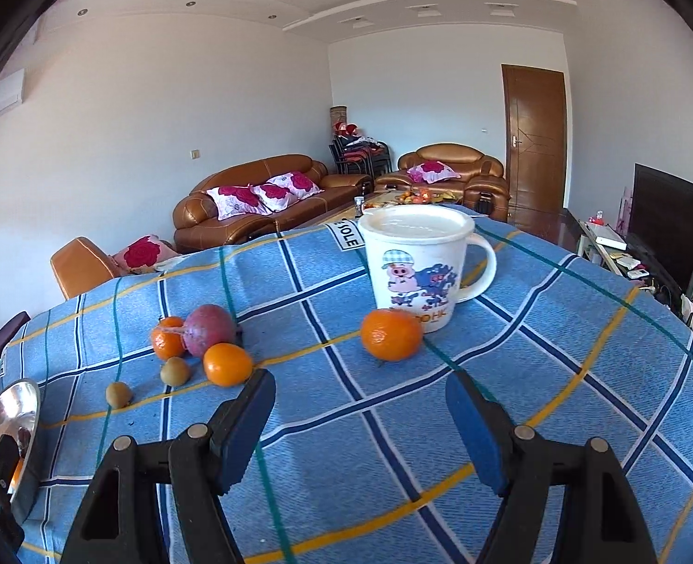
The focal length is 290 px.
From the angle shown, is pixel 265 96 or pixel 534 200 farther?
pixel 534 200

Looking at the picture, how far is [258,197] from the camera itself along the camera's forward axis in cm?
235.0

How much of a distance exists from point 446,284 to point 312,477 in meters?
0.172

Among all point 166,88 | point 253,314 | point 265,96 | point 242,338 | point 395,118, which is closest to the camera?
point 242,338

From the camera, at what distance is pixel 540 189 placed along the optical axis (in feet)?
10.296

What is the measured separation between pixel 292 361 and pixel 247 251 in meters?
0.151

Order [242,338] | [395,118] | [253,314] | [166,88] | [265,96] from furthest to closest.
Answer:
[395,118] → [265,96] → [166,88] → [253,314] → [242,338]

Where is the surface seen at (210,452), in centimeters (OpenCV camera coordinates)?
(-3.8, 4.5, 6.0)

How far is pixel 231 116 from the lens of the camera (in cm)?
255.4

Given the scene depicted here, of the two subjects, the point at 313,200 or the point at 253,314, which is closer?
the point at 253,314

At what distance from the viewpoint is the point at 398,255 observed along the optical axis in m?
0.209

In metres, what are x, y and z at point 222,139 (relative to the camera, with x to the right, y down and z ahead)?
(-1.314, -1.509, 2.539)

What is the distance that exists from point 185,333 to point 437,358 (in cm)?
21.7

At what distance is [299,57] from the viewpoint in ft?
10.185

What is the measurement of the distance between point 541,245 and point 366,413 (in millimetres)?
246

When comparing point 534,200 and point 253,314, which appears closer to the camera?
point 253,314

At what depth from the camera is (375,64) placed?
3.316 m

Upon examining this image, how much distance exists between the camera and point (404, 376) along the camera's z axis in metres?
0.203

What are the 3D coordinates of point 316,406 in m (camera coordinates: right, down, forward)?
(-0.022, 0.087, 0.185)

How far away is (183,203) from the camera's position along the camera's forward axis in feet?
7.152

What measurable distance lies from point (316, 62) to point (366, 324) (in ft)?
15.317

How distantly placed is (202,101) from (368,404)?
316.7cm

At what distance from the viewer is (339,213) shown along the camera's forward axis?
1866 millimetres
